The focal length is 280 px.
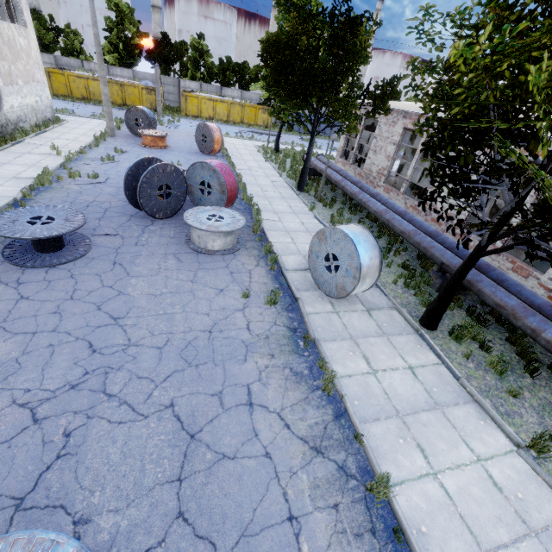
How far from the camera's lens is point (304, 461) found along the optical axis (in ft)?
14.7

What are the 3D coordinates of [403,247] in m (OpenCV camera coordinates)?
(5.67, -1.29, 12.30)

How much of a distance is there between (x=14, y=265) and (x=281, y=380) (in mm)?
7465

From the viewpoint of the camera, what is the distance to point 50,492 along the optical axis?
144 inches

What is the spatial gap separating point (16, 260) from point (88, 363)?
4.37m

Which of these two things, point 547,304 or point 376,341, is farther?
point 547,304

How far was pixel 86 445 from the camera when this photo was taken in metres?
4.17

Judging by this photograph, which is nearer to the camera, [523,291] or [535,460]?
[535,460]

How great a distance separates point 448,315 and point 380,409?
4.67m

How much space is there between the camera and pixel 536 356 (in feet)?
24.9

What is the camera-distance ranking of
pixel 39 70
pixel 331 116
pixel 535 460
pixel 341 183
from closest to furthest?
pixel 535 460 < pixel 331 116 < pixel 341 183 < pixel 39 70

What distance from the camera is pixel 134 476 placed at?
396cm

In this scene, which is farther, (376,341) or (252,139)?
(252,139)

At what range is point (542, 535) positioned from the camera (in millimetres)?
4180

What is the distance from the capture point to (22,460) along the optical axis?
3.90m

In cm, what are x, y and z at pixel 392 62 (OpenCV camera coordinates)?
(3006, -5491, 7100)

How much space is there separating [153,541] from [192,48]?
51264 mm

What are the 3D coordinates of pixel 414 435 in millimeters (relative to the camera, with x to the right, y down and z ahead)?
(2586, 2973, 5156)

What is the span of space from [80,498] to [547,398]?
934 centimetres

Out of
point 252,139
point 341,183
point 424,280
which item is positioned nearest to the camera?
point 424,280

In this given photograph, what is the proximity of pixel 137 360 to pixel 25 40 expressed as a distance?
79.3ft

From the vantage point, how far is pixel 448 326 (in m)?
8.06

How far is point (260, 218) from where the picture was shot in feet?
38.8
